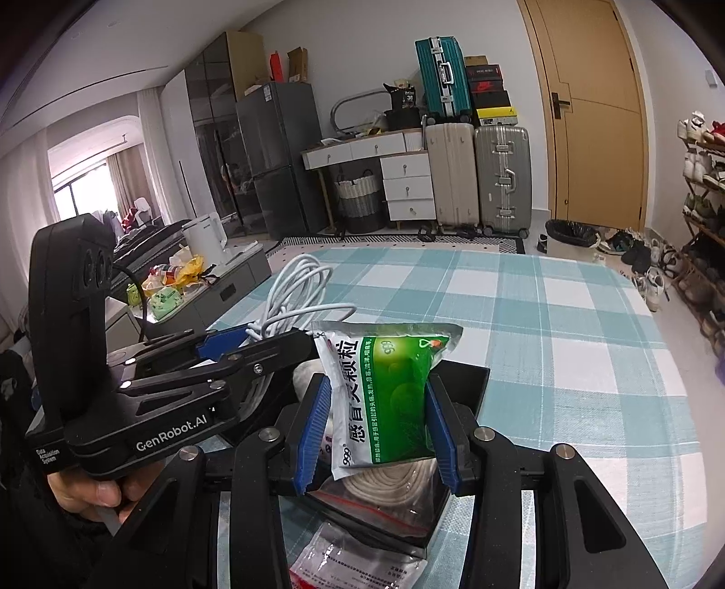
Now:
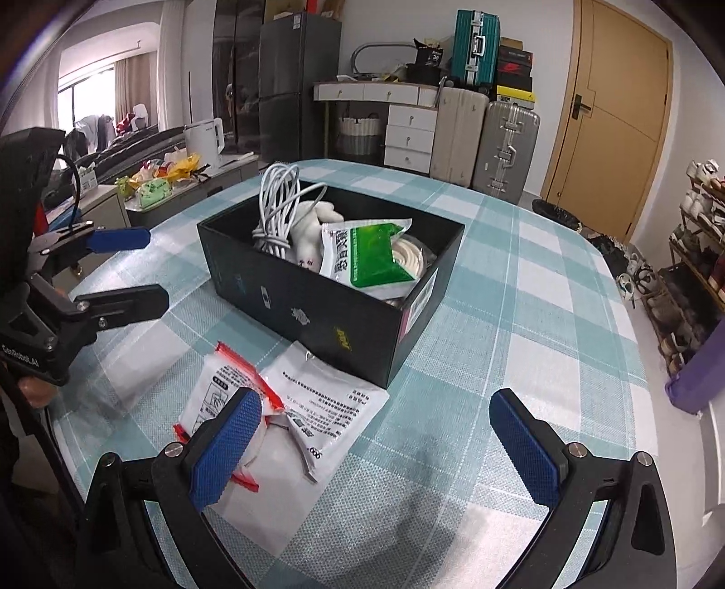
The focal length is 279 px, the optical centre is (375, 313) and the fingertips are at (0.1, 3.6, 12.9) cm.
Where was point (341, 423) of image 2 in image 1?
out of view
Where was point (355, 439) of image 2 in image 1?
out of view
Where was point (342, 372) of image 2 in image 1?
[378, 549]
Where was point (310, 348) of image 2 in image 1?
[343, 528]
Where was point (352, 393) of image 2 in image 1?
[390, 569]
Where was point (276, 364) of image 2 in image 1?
[314, 546]
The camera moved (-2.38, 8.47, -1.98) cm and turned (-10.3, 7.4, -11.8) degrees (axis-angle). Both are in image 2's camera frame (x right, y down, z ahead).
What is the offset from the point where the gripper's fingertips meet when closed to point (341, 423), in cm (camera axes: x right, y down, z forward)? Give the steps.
In image 1: out of view, so can't triangulate
Estimated depth ≈ 14.4 cm
Right of the camera ≈ -1.8 cm
Down from the camera ≈ 6.0 cm
Offset = (right, down, depth) - fingertips = (-1.8, 6.0, 14.4) - (0.1, 3.6, 12.9) = (-1.9, 2.4, 1.5) cm
Between the fingers? no
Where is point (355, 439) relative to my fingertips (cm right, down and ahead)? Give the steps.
In image 1: out of view, so can't triangulate
Estimated depth ≈ 14.5 cm
Right of the camera ≈ -1.1 cm
Down from the camera ≈ 7.1 cm
Offset = (right, down, depth) - fingertips = (-1.1, 7.1, 14.5) - (0.1, 3.6, 12.9) = (-1.2, 3.5, 1.6) cm
Between the fingers? no
